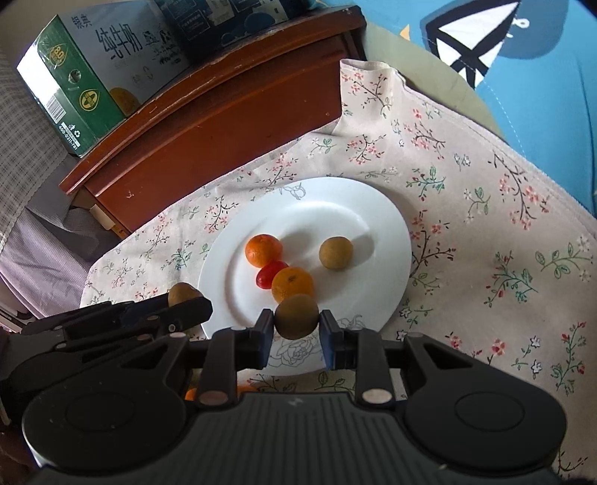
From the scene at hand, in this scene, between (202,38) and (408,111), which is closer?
(408,111)

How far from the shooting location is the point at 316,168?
0.330 meters

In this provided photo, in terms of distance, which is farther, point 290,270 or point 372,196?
point 372,196

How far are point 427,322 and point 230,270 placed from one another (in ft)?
0.627

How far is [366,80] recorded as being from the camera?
0.253 meters

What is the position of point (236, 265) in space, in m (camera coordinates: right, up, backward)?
(-0.060, -0.015, -0.280)

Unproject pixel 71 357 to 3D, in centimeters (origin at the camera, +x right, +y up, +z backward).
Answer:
(-11.6, -5.5, -10.0)

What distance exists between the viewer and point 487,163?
15.5 centimetres

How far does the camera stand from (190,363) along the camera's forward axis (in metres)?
0.086

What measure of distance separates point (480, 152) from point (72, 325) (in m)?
0.312

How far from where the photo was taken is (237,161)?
1.235ft

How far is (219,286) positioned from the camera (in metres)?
0.267

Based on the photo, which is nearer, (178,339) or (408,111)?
(178,339)

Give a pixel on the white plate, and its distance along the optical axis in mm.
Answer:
(388, 223), 229 mm

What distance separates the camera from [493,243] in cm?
17.3

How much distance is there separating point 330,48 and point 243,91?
122mm

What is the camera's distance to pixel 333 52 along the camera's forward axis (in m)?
0.277

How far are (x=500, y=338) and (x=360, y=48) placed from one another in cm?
35.4
